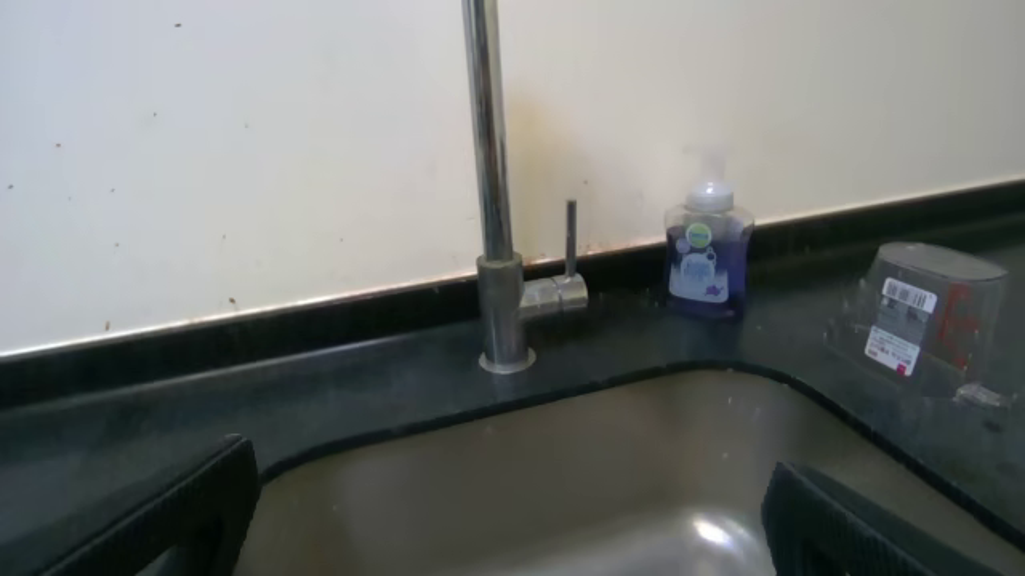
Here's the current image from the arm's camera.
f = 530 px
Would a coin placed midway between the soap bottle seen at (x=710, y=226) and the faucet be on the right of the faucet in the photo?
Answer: yes
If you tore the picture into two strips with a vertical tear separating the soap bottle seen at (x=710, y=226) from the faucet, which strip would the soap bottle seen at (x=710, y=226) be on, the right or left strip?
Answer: right
